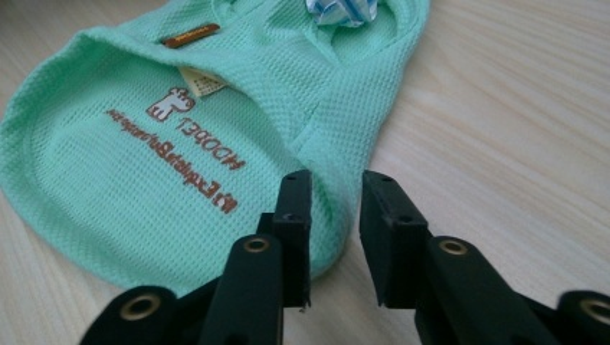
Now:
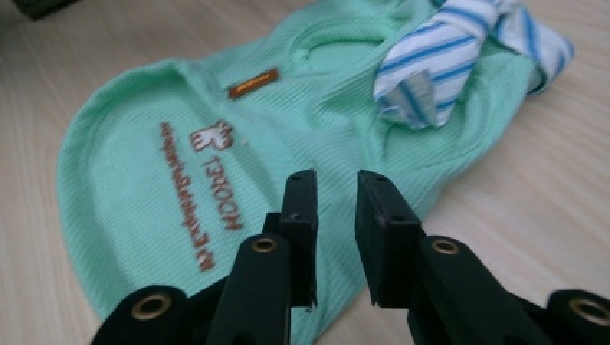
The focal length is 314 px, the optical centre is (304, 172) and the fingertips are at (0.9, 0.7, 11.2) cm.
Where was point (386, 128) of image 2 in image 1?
[329, 38]
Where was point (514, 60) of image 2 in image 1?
out of view
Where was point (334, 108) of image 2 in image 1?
[280, 25]
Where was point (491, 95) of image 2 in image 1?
out of view
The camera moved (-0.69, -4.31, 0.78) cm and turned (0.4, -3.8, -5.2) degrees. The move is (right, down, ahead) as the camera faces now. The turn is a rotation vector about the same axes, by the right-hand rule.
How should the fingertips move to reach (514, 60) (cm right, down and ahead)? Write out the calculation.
In image 1: out of view, so can't triangulate
Depth by eye ≈ 14.6 cm
Right of the camera ≈ 9.9 cm
Down from the camera ≈ -5.3 cm
From the fingertips = (right, down, depth) − fingertips = (9.9, -5.3, 14.6) − (0.9, 0.7, 11.2) = (9.0, -6.0, 3.4) cm
Between the fingers? no
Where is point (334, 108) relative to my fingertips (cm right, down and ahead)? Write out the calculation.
In image 1: (280, 25)
Lens distortion: small
Without the rotation = (280, 25) rotated by (-0.4, 3.8, 5.2) degrees = (314, 27)
Parallax in y = 27 − 108 = -81 px
Pixels from centre = 27 − 172 = -145 px
Depth = (focal length × move down − pixels from centre × move ahead) / parallax = (314 × (-4.31) − (-145) × 0.78) / (-81) = (-1353.34 − (-113.1)) / (-81) = -1240.24 / (-81) = 15.3 cm
Right of the camera = (x − centre x) × depth / focal length = (334 − 304) × 15.3 / 314 = 1.5 cm
Down from the camera = (y − centre y) × depth / focal length = (108 − 172) × 15.3 / 314 = -3.1 cm
From the fingertips = (right, down, depth) − fingertips = (1.5, -3.1, 15.3) − (0.9, 0.7, 11.2) = (0.6, -3.8, 4.1) cm
Between the fingers? no
